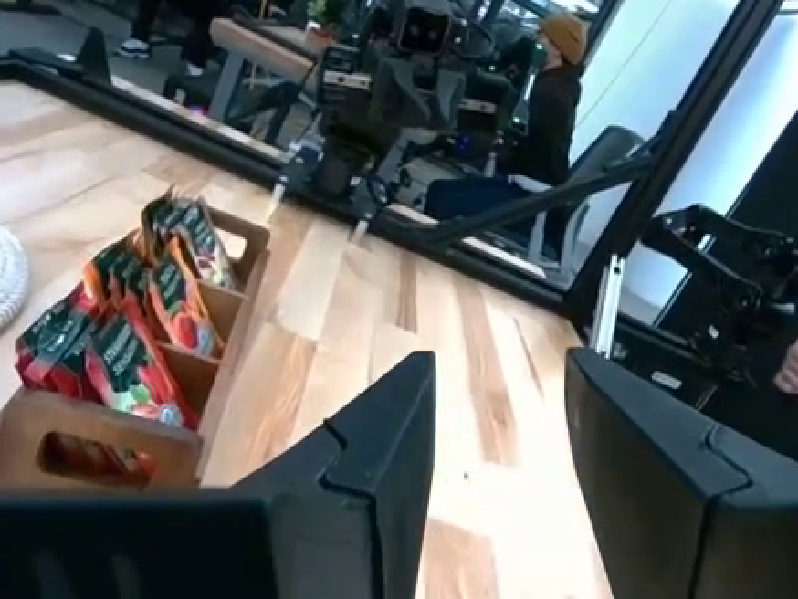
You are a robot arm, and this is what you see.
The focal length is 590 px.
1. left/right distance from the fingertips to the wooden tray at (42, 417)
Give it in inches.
Looks like 6.3 in left.
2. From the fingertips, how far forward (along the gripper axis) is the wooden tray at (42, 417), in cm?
8.8 cm or so.
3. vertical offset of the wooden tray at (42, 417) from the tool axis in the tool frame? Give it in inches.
Go 2.6 in down.
